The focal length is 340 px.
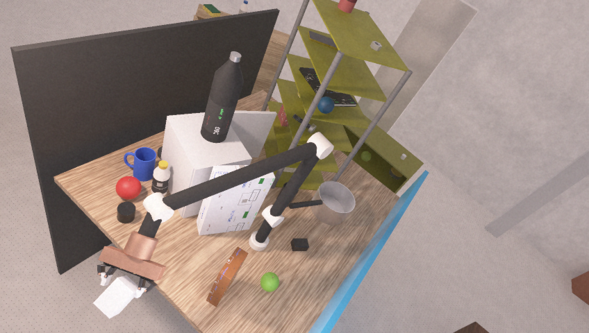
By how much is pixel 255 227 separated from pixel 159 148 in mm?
501

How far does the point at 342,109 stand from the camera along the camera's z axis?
133.2 cm

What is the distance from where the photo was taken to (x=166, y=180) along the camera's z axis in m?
1.182

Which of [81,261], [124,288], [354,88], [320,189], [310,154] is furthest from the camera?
[81,261]

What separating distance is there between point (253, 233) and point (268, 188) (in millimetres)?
219

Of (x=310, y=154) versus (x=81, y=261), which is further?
(x=81, y=261)

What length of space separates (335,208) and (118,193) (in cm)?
86.3

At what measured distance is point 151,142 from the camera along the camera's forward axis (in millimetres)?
1386

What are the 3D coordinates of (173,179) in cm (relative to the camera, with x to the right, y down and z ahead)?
(-42.2, 4.5, 119.6)

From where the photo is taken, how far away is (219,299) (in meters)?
1.008

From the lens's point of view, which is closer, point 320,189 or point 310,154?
point 310,154

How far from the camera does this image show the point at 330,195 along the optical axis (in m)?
1.550

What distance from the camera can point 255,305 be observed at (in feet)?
3.586

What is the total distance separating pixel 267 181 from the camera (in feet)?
3.538

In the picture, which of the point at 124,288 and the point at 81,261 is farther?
the point at 81,261

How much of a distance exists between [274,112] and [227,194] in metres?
0.461

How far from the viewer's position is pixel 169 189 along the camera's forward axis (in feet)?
4.137

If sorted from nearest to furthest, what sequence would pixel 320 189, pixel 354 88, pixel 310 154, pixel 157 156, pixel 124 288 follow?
pixel 124 288, pixel 310 154, pixel 354 88, pixel 157 156, pixel 320 189

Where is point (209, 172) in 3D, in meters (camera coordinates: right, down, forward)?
(-0.270, 0.019, 1.082)

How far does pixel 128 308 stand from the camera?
170.0 cm

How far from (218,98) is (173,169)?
0.334 m

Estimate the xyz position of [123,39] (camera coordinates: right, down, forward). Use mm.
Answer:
(-545, -405, 1090)

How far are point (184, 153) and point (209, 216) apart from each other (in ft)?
0.715
